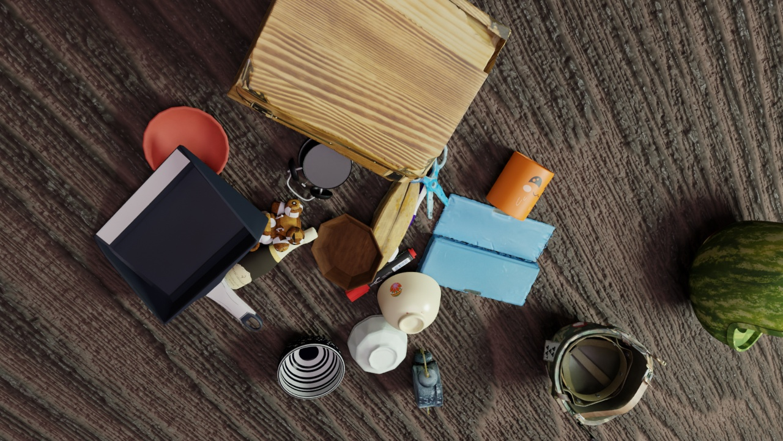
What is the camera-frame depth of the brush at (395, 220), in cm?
96.9
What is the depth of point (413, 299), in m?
0.974
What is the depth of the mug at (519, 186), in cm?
98.7
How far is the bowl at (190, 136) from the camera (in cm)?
85.1
